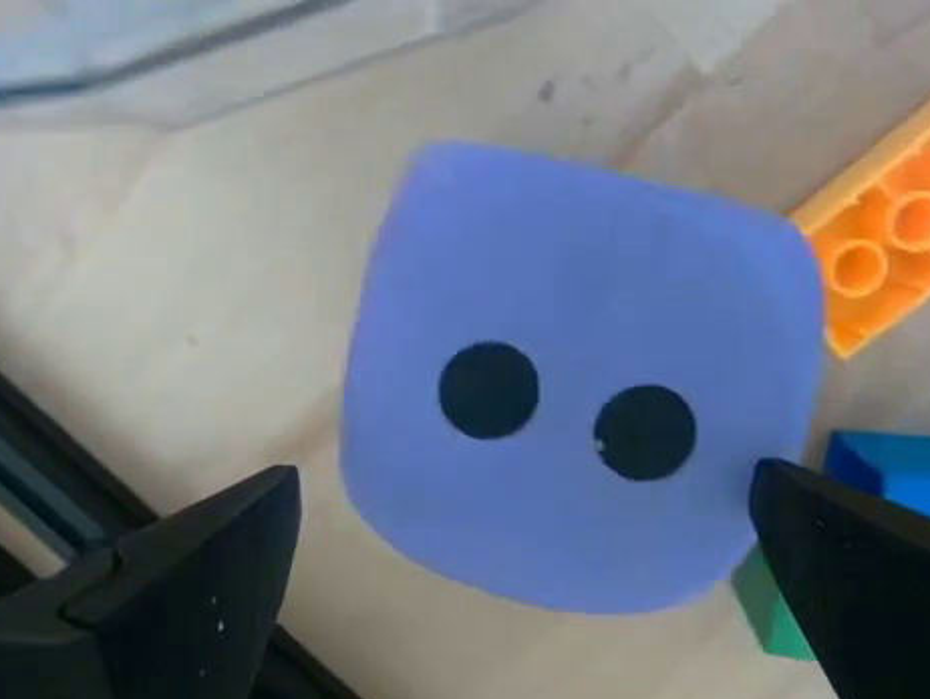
After a horizontal flip of the image, would the purple die at x=588, y=345 sit on the right side of the green brick at x=771, y=621?
(A) no
(B) yes

B

If a laser pointer's dot moved from the green brick at x=771, y=621 to the purple die at x=588, y=345 on a screen displaying this picture, would it travel left or right?
(A) right
(B) left

B

In top-left-origin pixel coordinates, is the y of the purple die at x=588, y=345 minus the y of the green brick at x=771, y=621 positive or negative?
(A) positive
(B) negative

B

To get the green brick at x=771, y=621 sharp after focusing on the purple die at x=588, y=345, would the focus have to move closer in?
(A) yes
(B) no

B

